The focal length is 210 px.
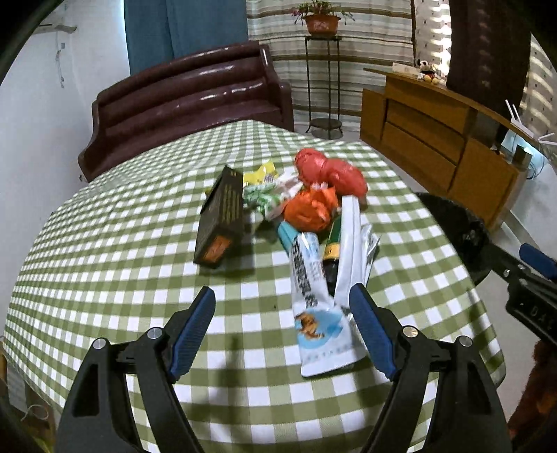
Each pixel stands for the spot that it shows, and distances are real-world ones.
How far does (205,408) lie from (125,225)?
0.837ft

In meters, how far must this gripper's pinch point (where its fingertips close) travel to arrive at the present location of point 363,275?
0.059

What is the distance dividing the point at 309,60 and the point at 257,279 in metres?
2.053

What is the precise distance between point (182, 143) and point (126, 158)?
1.249 meters

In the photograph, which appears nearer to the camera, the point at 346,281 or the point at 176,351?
the point at 176,351

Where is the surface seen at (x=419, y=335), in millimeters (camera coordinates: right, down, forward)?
(55, 41, 65)

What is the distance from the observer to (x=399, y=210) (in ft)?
0.706

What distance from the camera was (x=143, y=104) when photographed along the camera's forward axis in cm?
141.1

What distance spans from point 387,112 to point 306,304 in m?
1.617

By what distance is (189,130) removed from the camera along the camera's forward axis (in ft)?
4.288

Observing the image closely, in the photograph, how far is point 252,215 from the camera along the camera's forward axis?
9.05 inches

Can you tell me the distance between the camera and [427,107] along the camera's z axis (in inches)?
33.22

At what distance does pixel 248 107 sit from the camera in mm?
1542

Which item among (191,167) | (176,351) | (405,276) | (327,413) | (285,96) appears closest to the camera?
(176,351)

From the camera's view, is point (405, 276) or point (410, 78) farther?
point (410, 78)

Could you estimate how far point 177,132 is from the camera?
131.5 centimetres

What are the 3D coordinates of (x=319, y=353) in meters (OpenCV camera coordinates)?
(0.024, 0.075, 0.118)

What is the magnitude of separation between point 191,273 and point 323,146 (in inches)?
11.06

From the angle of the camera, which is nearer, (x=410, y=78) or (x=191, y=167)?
(x=191, y=167)

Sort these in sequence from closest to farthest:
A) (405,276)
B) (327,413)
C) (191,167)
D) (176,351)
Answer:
(176,351) < (327,413) < (405,276) < (191,167)

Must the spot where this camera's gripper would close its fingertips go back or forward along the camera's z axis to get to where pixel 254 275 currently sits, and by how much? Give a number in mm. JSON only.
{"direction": "forward", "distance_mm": 48}

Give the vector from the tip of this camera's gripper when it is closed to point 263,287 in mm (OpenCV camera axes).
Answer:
(-15, 9, 40)

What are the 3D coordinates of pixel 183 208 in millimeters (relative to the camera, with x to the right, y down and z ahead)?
(-124, -32, 251)

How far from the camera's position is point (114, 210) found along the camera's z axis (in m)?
0.274

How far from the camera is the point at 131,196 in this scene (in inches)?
11.64

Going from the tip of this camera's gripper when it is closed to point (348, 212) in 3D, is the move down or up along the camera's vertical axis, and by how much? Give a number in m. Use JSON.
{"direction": "up", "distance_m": 0.052}

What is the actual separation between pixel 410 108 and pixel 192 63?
1.861 m
